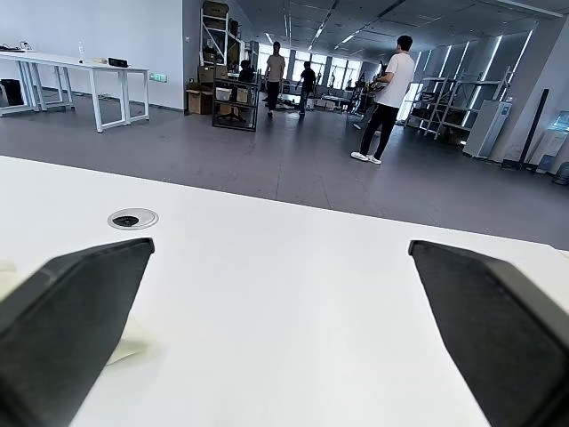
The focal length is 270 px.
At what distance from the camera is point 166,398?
0.585ft

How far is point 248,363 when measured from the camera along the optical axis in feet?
0.69

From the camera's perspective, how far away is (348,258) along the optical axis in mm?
360

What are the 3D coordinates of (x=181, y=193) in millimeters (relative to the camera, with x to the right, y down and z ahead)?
(-169, -58, 444)

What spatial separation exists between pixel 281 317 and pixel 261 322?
2.0 cm

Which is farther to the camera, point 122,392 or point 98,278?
point 122,392

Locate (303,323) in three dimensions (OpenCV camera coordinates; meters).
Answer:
(0.018, 0.089, 0.254)

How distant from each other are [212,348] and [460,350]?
189 millimetres

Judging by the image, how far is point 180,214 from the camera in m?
0.39

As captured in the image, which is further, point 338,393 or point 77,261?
point 338,393

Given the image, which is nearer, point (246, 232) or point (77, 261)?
point (77, 261)

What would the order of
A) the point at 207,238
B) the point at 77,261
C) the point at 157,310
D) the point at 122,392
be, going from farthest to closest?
the point at 207,238
the point at 157,310
the point at 122,392
the point at 77,261

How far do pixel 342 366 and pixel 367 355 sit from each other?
2.7cm

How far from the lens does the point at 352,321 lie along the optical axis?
0.27 m

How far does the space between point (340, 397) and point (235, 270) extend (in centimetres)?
16.1

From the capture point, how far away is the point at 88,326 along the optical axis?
64 mm

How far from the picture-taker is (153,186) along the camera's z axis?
1.482 ft

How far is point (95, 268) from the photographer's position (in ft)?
0.22

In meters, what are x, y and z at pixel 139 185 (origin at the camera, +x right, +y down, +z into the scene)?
(-0.240, -0.071, 0.448)

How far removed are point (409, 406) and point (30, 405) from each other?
22.9 cm

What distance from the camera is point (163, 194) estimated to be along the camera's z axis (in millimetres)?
432

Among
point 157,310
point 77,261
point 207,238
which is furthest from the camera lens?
point 207,238

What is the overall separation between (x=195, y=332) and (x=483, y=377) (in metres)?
0.21
